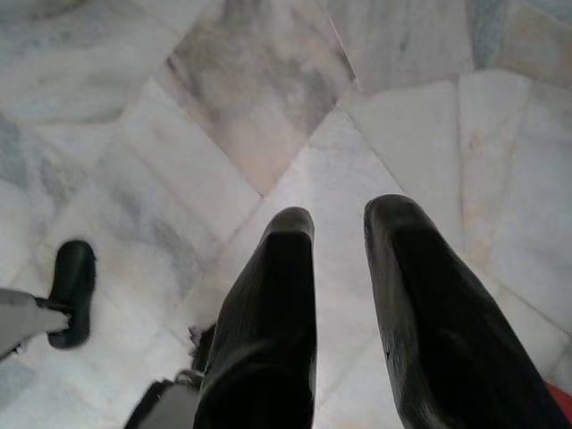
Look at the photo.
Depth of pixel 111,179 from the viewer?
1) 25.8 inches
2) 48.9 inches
1) 25.8 inches
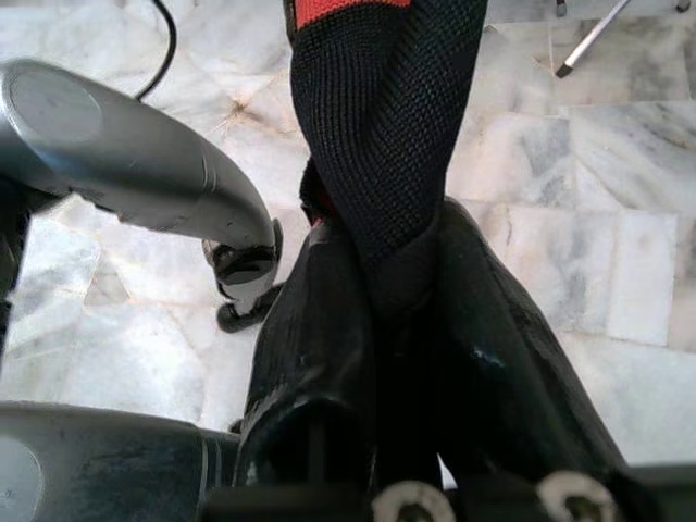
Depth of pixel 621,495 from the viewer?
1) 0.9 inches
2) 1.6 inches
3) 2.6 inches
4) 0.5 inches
3) 2.6 inches
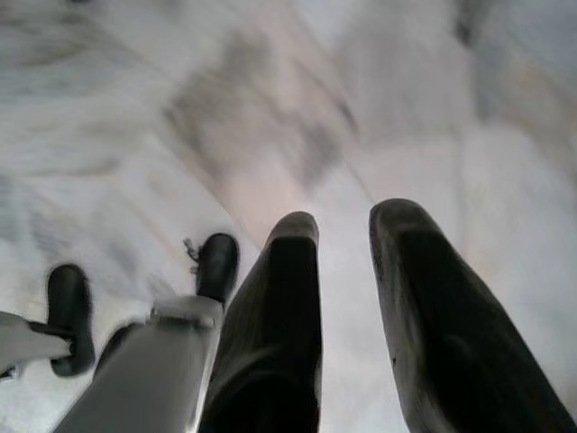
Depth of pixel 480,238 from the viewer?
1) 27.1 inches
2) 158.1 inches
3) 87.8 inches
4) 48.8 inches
1) 27.1 inches
